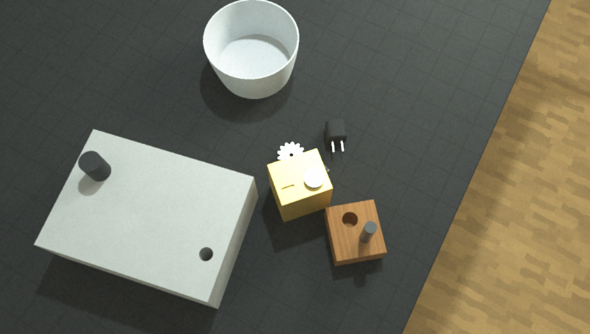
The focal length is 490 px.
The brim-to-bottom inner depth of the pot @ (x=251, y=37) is 7 centimetres.
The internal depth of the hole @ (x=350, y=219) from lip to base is 2 centimetres.
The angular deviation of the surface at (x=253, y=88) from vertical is 8°.
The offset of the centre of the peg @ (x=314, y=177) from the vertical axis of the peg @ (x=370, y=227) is 9 centimetres.
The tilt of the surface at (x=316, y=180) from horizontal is 0°.
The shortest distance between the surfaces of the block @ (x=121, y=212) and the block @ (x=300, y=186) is 2 centimetres.
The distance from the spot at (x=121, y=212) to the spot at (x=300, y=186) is 21 centimetres.
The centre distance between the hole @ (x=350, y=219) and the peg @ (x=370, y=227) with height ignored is 3 centimetres.
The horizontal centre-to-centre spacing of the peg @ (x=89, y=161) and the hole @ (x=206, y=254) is 17 centimetres.
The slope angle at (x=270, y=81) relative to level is 83°.
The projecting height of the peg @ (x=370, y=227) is 5 centimetres.
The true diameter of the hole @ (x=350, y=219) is 2 centimetres.
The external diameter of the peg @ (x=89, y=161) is 3 centimetres.
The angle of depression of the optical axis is 69°.
